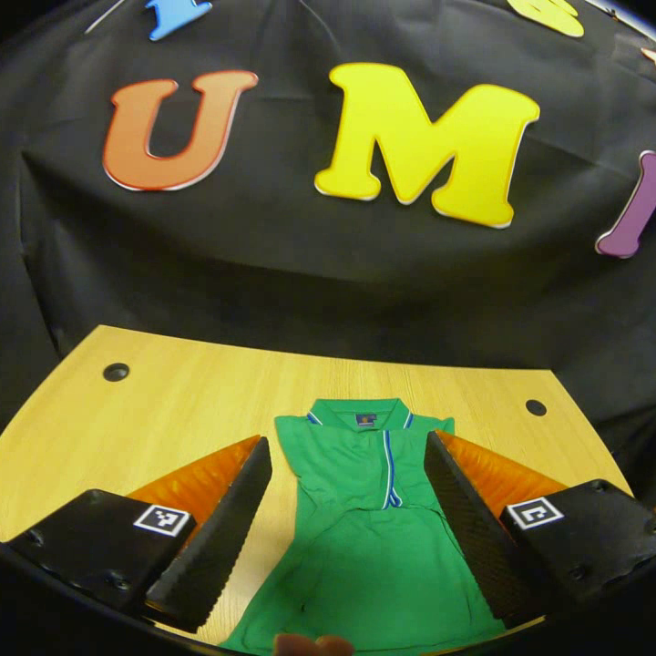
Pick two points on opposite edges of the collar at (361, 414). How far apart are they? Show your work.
Physical size ≈ 16.2 cm
Edges: (307, 415), (412, 414)
Apparent size = √((412 − 307)² + (415 − 414)²) = 105 px
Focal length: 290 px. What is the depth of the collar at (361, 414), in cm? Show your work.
Distance from the camera = focal length × physical size / apparent size = 290 × 16.2 / 105 = 44.7 cm
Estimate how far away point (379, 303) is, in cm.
46.2
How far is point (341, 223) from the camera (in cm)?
38.3
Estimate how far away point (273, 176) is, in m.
0.345
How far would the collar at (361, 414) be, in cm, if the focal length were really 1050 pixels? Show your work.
Distance from the camera = focal length × physical size / apparent size = 1050 × 16.2 / 105 = 162.0 cm
